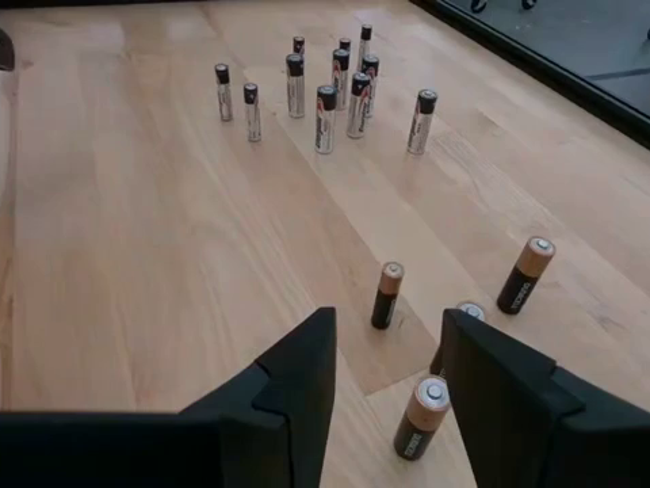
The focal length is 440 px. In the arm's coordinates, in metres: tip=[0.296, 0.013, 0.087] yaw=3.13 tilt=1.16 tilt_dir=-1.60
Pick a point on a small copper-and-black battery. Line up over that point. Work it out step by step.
Small copper-and-black battery: at (427, 407)
Spot straight below the gripper: (370, 465)
Offset right in the picture ~ 0.016 m
Offset up in the picture ~ 0.003 m
Picture right, in the arm's axes = (cos(yaw), sin(yaw)) = (cos(3.13), sin(3.13)) = (-1.000, 0.012)
Picture up, in the arm's axes = (-sin(yaw), cos(yaw)) = (-0.012, -1.000)
Move = offset right * picture right + offset up * picture up = 0.016 * (-1.000, 0.012) + 0.003 * (-0.012, -1.000) = (-0.016, -0.003) m
New position = tip + move = (0.296, 0.013) + (-0.016, -0.003) = (0.280, 0.010) m
Length of the move = sqrt((-0.016)**2 + (-0.003)**2) = 0.016 m
Lined up before the move (within 0.02 m)? 0.016 < 0.02, so yes
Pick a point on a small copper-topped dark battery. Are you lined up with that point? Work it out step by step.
Small copper-topped dark battery: at (539, 251)
Spot straight below the gripper: (370, 465)
Offset right in the picture ~ 0.079 m
Offset up in the picture ~ 0.082 m
Picture right, in the arm's axes = (cos(yaw), sin(yaw)) = (cos(3.13), sin(3.13)) = (-1.000, 0.012)
Picture up, in the arm's axes = (-sin(yaw), cos(yaw)) = (-0.012, -1.000)
Move = offset right * picture right + offset up * picture up = 0.079 * (-1.000, 0.012) + 0.082 * (-0.012, -1.000) = (-0.080, -0.081) m
New position = tip + move = (0.296, 0.013) + (-0.080, -0.081) = (0.216, -0.068) m
Length of the move = sqrt((-0.080)**2 + (-0.081)**2) = 0.114 m
Lined up (within 0.02 m)? 0.114 >= 0.02, so no
